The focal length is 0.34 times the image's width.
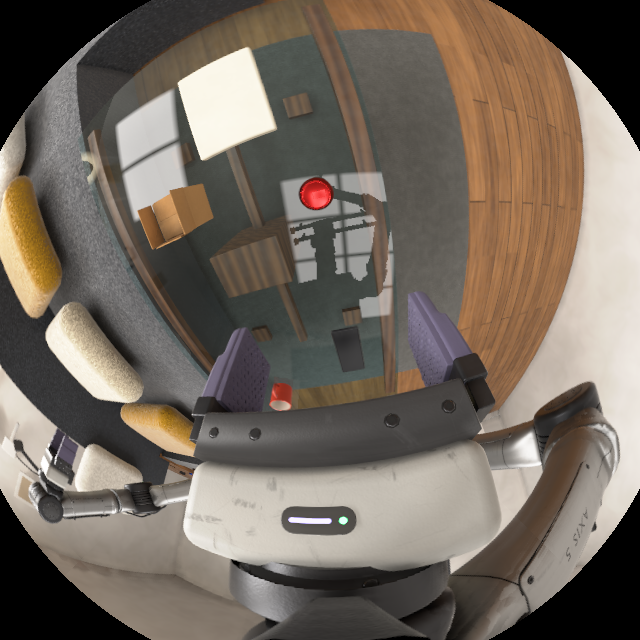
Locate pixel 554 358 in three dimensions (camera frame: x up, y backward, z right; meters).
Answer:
(-0.396, -1.274, 2.411)

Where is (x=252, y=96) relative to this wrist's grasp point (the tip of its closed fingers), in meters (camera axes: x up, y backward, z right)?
(0.486, -0.141, -0.151)

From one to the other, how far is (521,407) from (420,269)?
2.659 m

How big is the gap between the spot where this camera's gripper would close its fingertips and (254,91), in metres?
0.534

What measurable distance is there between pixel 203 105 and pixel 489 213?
131.7 cm

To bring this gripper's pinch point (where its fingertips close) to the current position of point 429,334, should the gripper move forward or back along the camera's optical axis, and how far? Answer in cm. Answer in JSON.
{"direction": "back", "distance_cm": 4.3}

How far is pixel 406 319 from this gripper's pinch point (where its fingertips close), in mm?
1249

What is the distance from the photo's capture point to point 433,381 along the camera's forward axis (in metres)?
0.088

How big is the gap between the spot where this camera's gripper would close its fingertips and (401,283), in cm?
109.2

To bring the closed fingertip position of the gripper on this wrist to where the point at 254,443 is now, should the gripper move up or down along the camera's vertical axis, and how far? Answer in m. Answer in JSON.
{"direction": "down", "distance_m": 0.030}

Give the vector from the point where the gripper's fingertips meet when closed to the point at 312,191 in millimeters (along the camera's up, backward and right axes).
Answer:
(242, -217, -20)

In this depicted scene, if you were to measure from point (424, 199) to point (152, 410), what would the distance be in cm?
183.9

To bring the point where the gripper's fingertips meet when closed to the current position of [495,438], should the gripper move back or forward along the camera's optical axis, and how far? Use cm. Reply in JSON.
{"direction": "forward", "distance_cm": 9.1}

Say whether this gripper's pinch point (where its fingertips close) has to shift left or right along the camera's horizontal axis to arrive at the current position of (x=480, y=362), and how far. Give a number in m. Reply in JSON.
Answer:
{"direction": "right", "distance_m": 0.053}

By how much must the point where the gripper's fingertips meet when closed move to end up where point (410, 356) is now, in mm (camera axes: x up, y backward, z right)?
(-256, -1345, 650)

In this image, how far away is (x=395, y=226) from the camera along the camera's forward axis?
920 mm

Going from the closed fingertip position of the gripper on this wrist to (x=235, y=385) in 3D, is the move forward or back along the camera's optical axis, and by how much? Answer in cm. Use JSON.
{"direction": "back", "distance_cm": 3.0}

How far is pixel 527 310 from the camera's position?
1.225m

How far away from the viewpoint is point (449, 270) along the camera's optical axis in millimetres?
1049

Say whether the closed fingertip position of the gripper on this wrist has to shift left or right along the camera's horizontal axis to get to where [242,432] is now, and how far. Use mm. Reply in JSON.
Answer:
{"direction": "left", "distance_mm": 33}
